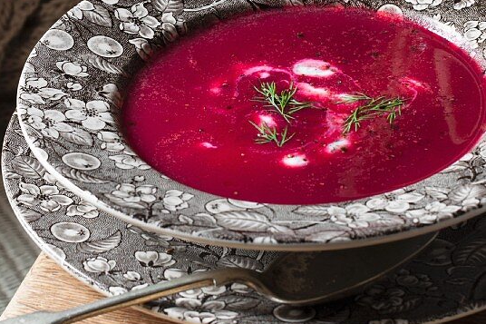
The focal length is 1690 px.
<question>How far from the camera would you say the dill sprig near column 371, row 110 is in mm?</question>
<answer>669</answer>
<question>Find the real distance, not the image one, between the silver spoon near column 272, row 283 and the dill sprig near column 371, row 110. (in mm)</question>
<answer>84</answer>
<question>Which is nearer to the camera, would you say: pixel column 321, row 187 or pixel column 413, row 5?</question>
<answer>pixel column 321, row 187</answer>
<question>Along the viewing direction, how far away is the silver spoon in mm?</question>
<answer>634</answer>
<question>Guess how far pixel column 302, row 78 is from the lens. (in mm)</question>
<answer>692</answer>
